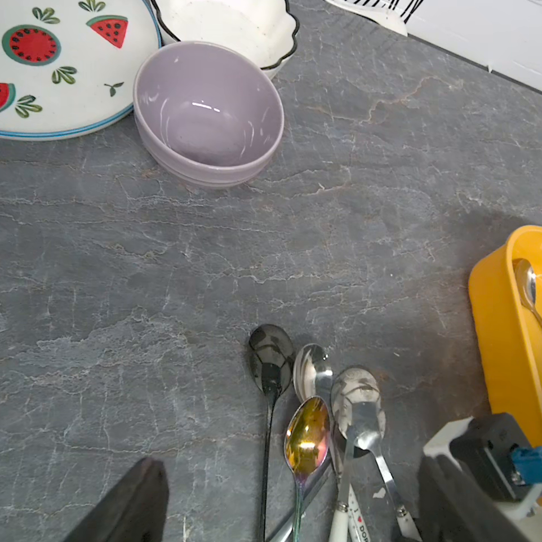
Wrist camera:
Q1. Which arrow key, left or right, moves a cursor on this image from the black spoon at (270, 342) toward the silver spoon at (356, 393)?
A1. right

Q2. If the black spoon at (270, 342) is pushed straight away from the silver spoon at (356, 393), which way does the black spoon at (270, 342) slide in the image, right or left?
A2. left

